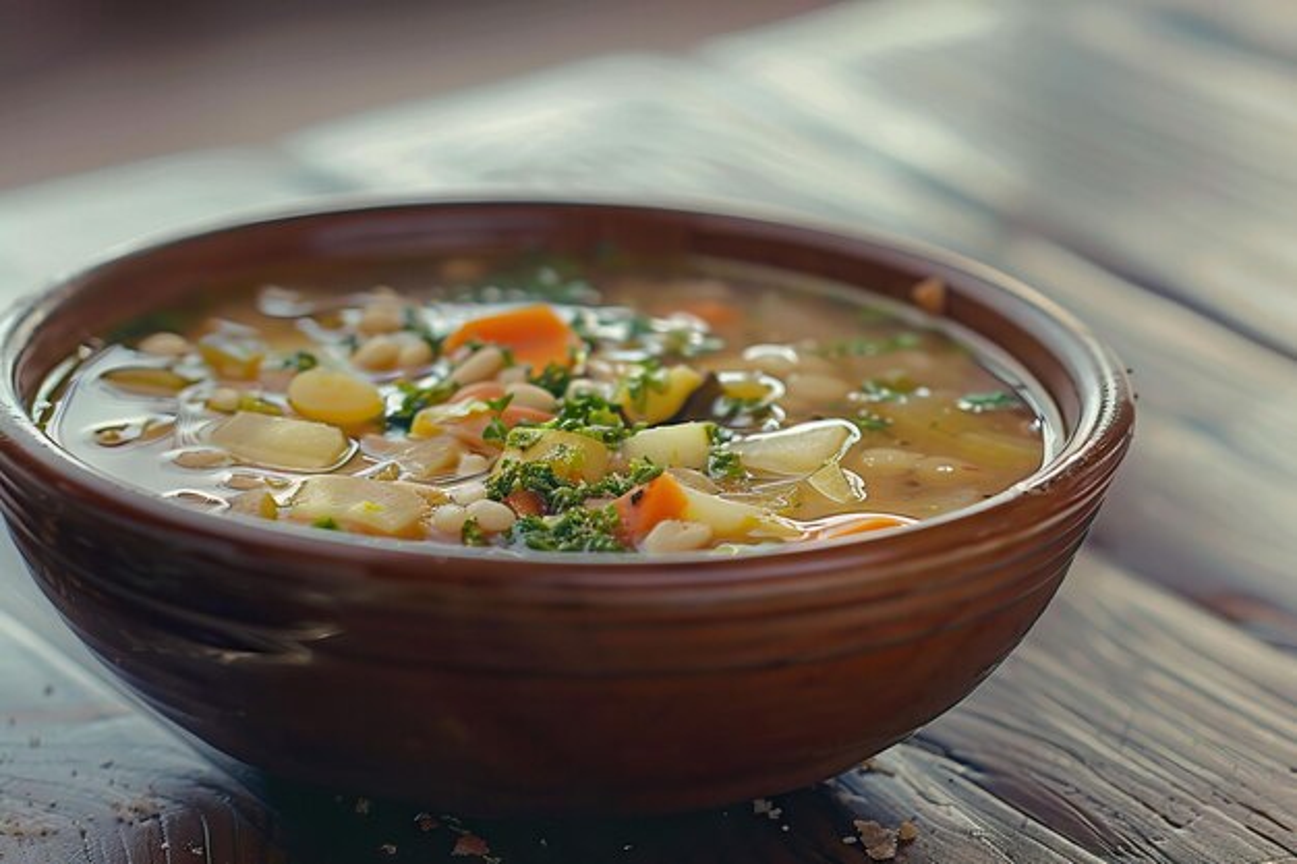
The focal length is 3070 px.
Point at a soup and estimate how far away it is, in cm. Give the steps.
Location: (556, 409)
Opposite edges: (34, 409), (1045, 417)
Apparent size = √((1045 - 34)² + (417 - 409)²) = 1011 px
Actual size ≈ 15.9 cm
Distance from the camera = focal length × actual size / apparent size = 3070 × 15.9 / 1011 = 48.3 cm
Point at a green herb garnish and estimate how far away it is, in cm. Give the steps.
Location: (570, 531)
Opposite edges: (508, 535), (620, 529)
Apparent size = √((620 - 508)² + (535 - 529)²) = 112 px
Actual size ≈ 1.5 cm
Distance from the camera = focal length × actual size / apparent size = 3070 × 1.5 / 112 = 41.1 cm
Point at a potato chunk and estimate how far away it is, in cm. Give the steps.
Location: (359, 506)
Opposite edges: (293, 498), (427, 512)
Apparent size = √((427 - 293)² + (512 - 498)²) = 135 px
Actual size ≈ 1.9 cm
Distance from the camera = focal length × actual size / apparent size = 3070 × 1.9 / 135 = 43.2 cm
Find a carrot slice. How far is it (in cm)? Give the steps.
Location: (523, 336)
Opposite edges: (450, 334), (579, 340)
Apparent size = √((579 - 450)² + (340 - 334)²) = 129 px
Actual size ≈ 2.2 cm
Distance from the camera = focal length × actual size / apparent size = 3070 × 2.2 / 129 = 52.4 cm
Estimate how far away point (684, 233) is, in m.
0.551
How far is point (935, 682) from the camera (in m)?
0.411
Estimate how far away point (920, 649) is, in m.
0.403
